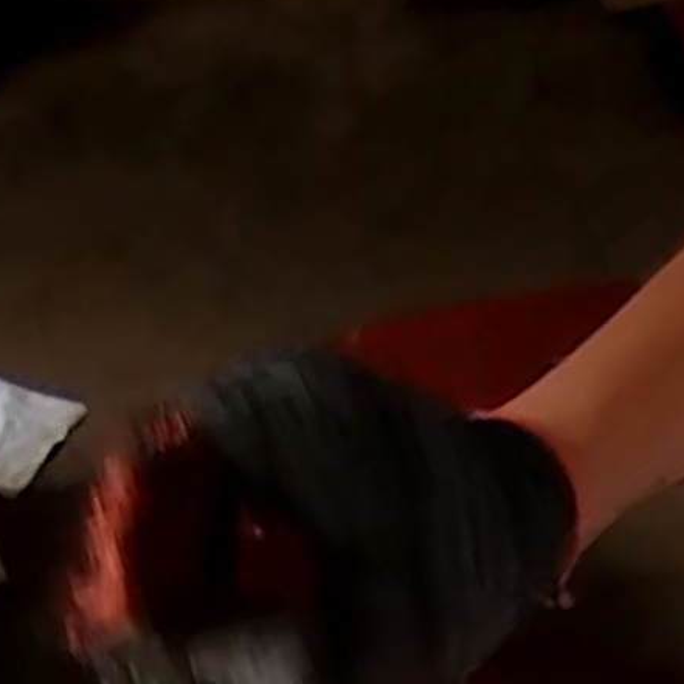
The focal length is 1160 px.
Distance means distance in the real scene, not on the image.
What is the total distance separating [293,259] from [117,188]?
0.727 ft

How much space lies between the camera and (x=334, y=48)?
167.4 centimetres

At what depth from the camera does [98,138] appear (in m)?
1.689

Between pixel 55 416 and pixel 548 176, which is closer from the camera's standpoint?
pixel 55 416

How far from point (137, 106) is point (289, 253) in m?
0.469

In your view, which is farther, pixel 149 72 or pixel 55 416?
pixel 149 72

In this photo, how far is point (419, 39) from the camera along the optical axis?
1671 mm

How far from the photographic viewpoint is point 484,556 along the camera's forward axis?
11.08 inches

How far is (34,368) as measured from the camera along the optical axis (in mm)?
1182

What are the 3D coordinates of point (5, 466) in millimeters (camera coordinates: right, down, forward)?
(-322, 118, 1157)

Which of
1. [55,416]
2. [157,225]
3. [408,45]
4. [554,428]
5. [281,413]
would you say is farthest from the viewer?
[408,45]

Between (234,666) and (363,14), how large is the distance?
5.138 ft

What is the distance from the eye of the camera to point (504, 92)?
1510mm

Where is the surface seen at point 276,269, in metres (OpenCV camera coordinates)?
(-0.074, -0.084, 1.339)

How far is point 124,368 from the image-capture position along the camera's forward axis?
122.3 cm

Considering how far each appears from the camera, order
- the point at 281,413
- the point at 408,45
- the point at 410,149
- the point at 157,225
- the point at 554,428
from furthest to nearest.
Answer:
the point at 408,45
the point at 410,149
the point at 157,225
the point at 554,428
the point at 281,413

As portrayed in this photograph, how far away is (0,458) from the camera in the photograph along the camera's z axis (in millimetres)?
1165

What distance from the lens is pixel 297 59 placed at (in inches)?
64.75

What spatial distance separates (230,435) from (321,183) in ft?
3.950

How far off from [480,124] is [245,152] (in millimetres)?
304

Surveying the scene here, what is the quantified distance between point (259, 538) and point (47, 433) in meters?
0.952

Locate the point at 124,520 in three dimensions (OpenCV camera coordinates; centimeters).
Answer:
(-4.3, 3.5, 23.9)

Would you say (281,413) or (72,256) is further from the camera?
(72,256)
